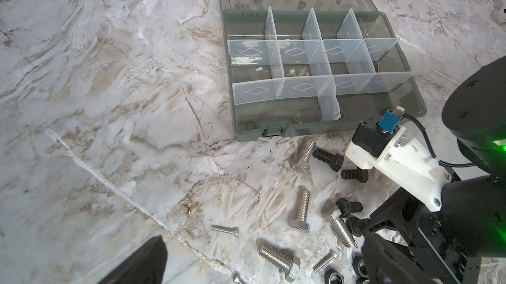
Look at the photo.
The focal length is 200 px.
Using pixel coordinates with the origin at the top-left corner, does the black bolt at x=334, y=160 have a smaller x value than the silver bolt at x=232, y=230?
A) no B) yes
A
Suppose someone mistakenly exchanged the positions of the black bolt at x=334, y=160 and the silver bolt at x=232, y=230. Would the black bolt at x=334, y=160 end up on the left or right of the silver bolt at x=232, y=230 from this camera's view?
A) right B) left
B
